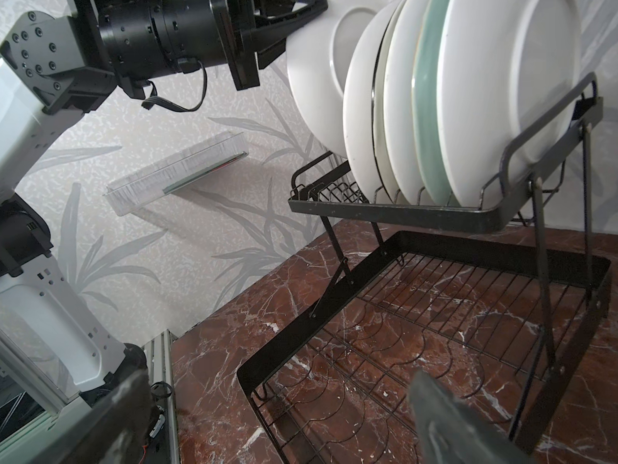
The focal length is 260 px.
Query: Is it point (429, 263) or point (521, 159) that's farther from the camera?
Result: Ranking point (429, 263) and point (521, 159) by depth, the farther comes out as point (429, 263).
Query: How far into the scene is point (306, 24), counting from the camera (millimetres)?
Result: Judging by eye, point (306, 24) is 247 mm from the camera.
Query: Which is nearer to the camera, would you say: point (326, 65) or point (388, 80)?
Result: Between point (326, 65) and point (388, 80), the one that comes first in depth is point (388, 80).
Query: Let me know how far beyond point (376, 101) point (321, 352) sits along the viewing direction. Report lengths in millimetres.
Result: The additional distance from the camera to point (321, 352), beyond point (376, 101), is 248 mm.
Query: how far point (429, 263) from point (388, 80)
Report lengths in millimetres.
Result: In the real scene, point (429, 263) and point (388, 80) are separated by 425 mm, point to point.
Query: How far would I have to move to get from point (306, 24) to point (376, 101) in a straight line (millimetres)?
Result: The direct distance between point (306, 24) and point (376, 101) works out to 106 mm.
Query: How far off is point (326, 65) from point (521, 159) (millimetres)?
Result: The Euclidean distance from point (521, 159) to point (326, 65) measures 176 mm.
